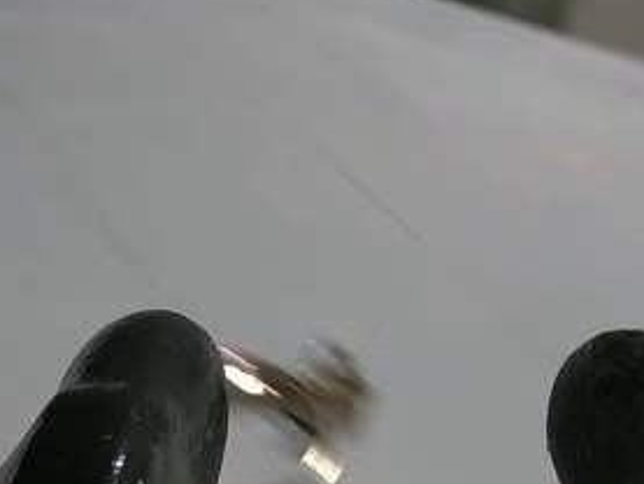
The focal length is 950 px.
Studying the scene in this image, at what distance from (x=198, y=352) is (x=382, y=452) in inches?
4.56

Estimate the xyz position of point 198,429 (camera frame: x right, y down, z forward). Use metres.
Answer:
(-0.012, 0.018, 0.093)

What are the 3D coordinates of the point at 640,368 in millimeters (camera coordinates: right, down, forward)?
(31, 12, 90)

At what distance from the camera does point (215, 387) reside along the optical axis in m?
0.102

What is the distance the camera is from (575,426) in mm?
101

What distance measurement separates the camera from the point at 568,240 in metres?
0.370

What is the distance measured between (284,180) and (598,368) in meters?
0.251

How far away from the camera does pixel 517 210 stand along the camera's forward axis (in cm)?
38.5

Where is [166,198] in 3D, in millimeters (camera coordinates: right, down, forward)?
(-48, -13, 297)

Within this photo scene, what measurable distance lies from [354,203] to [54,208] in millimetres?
113

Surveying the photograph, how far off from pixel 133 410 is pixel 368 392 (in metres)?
0.152

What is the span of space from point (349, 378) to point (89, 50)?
0.817ft

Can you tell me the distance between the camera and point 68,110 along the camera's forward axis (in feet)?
1.127

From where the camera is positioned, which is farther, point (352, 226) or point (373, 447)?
point (352, 226)

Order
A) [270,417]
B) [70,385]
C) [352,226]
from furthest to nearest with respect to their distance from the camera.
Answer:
[352,226]
[270,417]
[70,385]

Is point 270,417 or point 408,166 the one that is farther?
point 408,166

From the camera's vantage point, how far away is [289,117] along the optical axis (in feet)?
1.355

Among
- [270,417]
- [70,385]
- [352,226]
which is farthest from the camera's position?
[352,226]

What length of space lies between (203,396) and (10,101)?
268mm

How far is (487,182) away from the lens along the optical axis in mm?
406

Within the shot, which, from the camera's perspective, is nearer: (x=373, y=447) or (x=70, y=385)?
(x=70, y=385)

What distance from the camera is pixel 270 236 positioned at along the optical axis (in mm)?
296

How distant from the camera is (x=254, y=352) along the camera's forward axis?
22.8 centimetres
